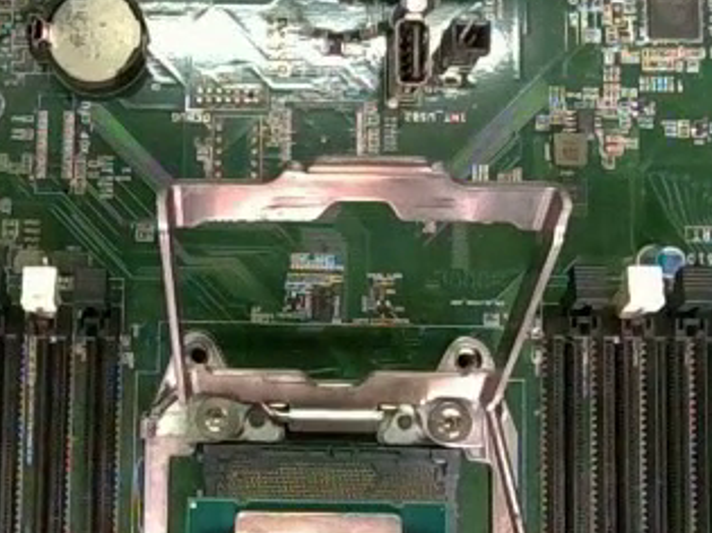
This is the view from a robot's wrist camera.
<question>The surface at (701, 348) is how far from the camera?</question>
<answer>18.8 cm</answer>
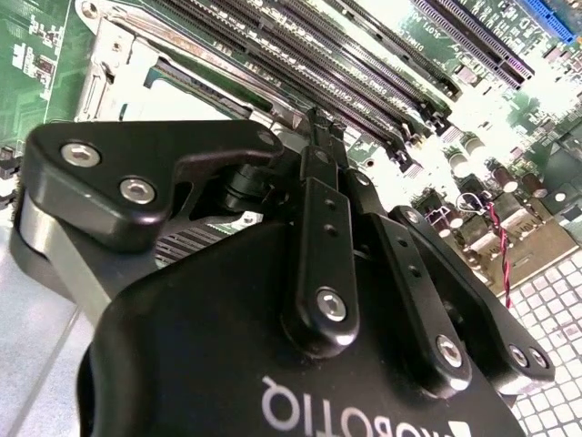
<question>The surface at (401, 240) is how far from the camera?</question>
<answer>10.5 cm</answer>
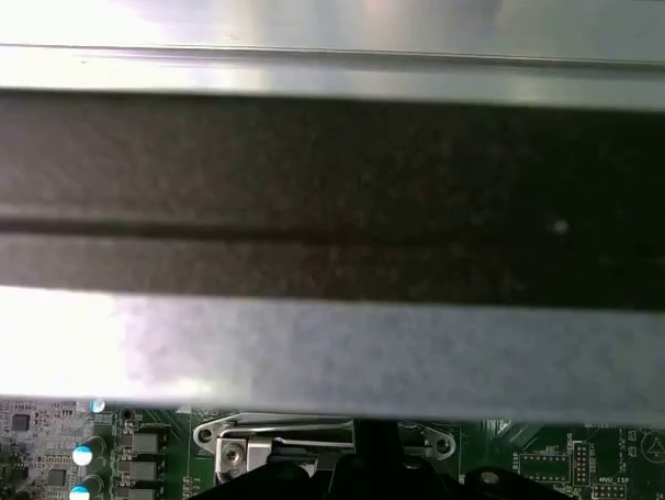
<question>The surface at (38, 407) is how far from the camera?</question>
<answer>17.2 cm</answer>
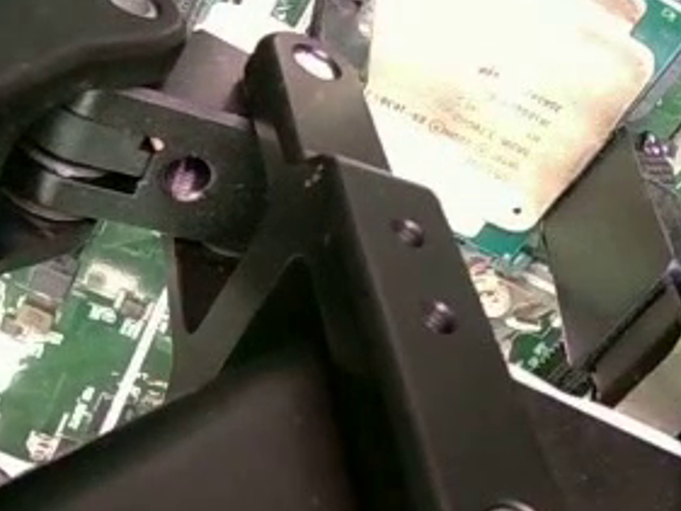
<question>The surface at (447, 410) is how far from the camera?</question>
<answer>7.4 cm</answer>
